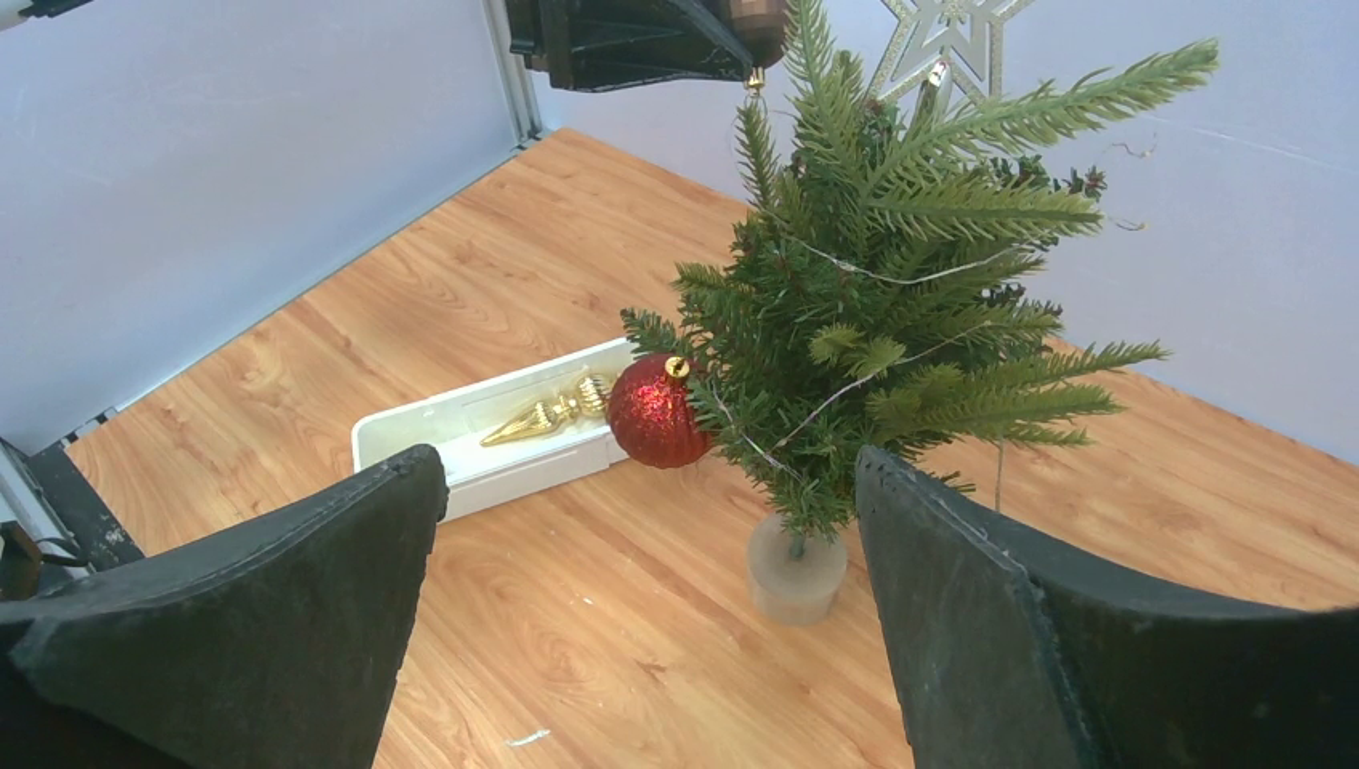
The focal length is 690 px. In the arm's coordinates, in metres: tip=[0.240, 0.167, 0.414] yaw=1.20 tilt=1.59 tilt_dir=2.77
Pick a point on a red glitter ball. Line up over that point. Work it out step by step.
Red glitter ball: pixel (657, 433)
Going straight down, the gripper lands: below the image
Gap right in the image ≈ -0.009 m
Gap up in the image ≈ 0.109 m
Image right, in the arm's axes = (cos(yaw), sin(yaw)) = (cos(1.20), sin(1.20)) = (0.362, 0.932)
Image up, in the arm's axes = (-sin(yaw), cos(yaw)) = (-0.932, 0.362)
Move = gap right × image right + gap up × image up = -0.009 × (0.362, 0.932) + 0.109 × (-0.932, 0.362) = (-0.105, 0.031) m
Target = tip + move = (0.240, 0.167) + (-0.105, 0.031) = (0.135, 0.198) m
Distance to move = √((-0.105)² + 0.031²) = 0.109 m
Lined up to begin with (within 0.02 m)? 0.109 ≥ 0.02, so no
